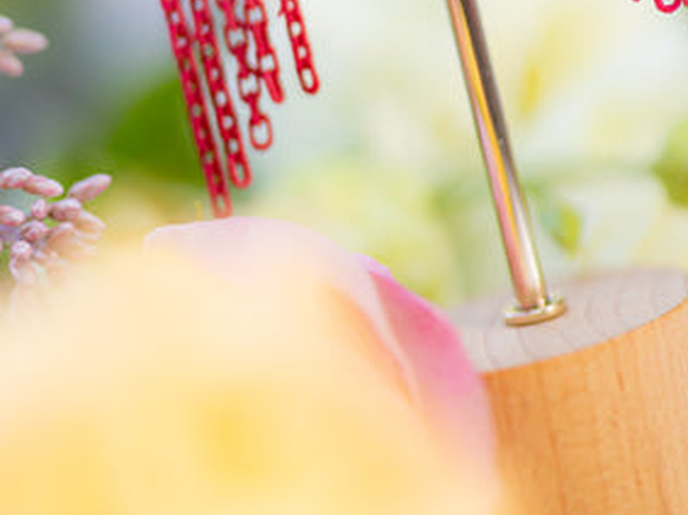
viewer distance to the jewelry display stand located at column 574, row 341: 28cm
